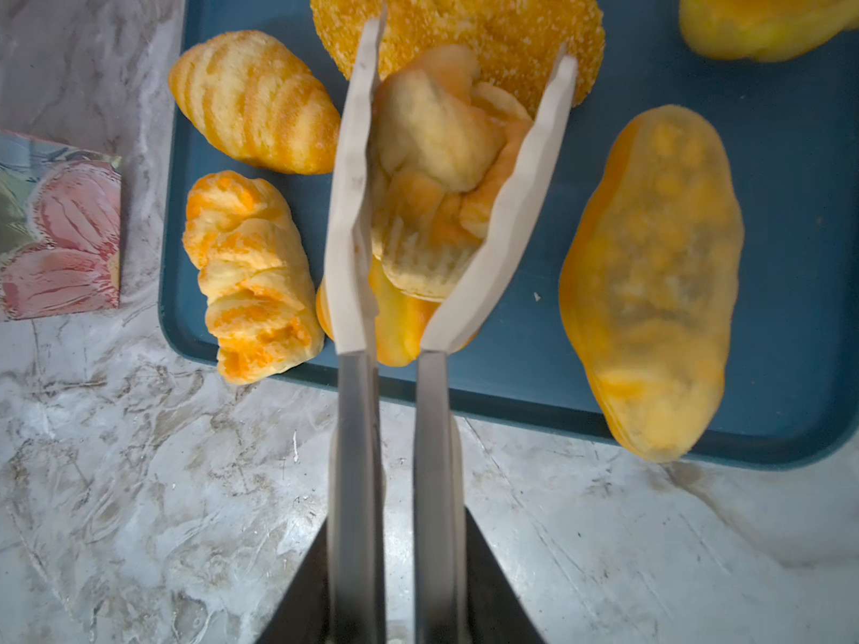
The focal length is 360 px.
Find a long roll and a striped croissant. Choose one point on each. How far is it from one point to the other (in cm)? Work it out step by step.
Long roll: at (653, 279), depth ≈ 13.8 cm
Striped croissant: at (254, 101), depth ≈ 19.5 cm
Offset across the image ≈ 19.9 cm
Depth offset = 19.5 − 13.8 = 5.7 cm
Distance = √(offset across the image² + depth offset²) = √(19.9² + 5.7²) = 20.7 cm
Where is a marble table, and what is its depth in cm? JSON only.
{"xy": [115, 502], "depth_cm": 28.8}
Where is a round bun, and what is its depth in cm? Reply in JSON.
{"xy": [397, 329], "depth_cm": 16.9}
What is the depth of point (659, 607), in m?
0.176
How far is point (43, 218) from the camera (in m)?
0.230
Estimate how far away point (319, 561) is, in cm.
7.1
